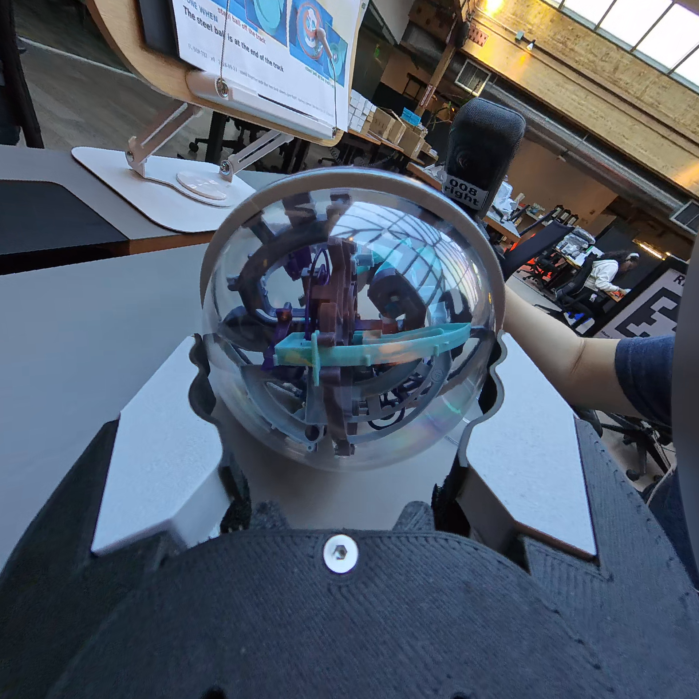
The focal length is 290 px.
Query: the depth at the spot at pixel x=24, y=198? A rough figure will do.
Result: 25 cm
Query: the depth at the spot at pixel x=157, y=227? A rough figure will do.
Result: 30 cm
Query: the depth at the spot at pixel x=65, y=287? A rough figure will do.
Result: 21 cm
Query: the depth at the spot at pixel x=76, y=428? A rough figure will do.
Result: 15 cm
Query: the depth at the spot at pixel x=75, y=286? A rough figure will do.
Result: 21 cm
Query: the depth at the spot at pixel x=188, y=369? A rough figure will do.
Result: 10 cm
